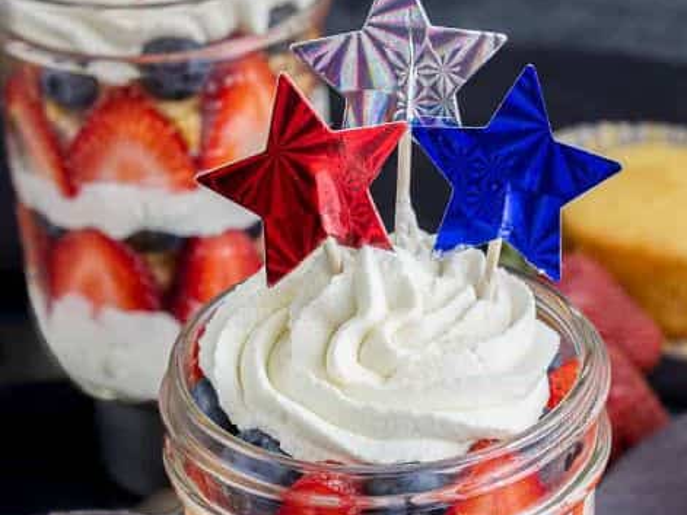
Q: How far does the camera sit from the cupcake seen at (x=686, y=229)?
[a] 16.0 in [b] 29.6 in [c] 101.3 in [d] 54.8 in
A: [b]
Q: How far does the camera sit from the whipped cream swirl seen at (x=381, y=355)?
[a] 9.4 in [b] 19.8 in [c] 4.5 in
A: [b]
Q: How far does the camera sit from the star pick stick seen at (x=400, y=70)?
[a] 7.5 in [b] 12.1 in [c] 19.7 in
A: [c]
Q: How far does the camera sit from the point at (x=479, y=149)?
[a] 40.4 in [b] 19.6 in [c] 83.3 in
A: [b]
